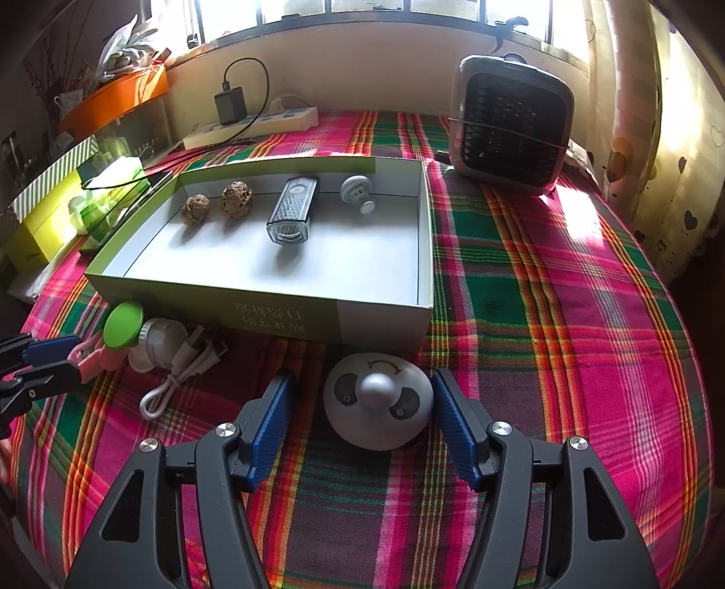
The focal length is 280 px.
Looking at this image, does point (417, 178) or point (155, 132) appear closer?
point (417, 178)

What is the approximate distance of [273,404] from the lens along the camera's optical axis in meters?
0.091

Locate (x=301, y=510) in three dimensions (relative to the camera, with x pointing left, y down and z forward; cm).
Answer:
(2.4, 8.4, 8.9)

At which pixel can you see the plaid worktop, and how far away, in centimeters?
[566, 317], 14.2 centimeters

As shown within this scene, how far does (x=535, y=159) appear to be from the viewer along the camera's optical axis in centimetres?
19.2

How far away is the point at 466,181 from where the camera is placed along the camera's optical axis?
0.798ft

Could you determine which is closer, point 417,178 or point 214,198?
point 417,178

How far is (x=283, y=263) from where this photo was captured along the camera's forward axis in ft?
0.571

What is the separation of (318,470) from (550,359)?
131mm

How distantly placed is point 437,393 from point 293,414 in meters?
0.063

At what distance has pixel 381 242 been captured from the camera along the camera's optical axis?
0.182 metres

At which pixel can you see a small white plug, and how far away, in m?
[357, 192], 0.196 m

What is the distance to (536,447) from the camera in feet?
0.219

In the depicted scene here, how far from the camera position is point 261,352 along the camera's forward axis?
136 mm

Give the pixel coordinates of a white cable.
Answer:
(181, 375)

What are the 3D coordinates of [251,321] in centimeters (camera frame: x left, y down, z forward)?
(5.4, 0.8, 13.2)

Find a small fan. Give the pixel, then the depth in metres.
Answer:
[512, 125], 0.179 metres

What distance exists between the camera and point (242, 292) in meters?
0.114

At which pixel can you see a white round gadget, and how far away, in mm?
(376, 406), 99 mm

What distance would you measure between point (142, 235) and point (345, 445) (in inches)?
9.44

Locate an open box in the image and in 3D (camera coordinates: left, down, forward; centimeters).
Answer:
(317, 312), at (1.8, 0.4, 11.7)

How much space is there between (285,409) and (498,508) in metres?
0.086

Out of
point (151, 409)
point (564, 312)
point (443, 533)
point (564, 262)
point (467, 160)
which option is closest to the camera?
point (443, 533)
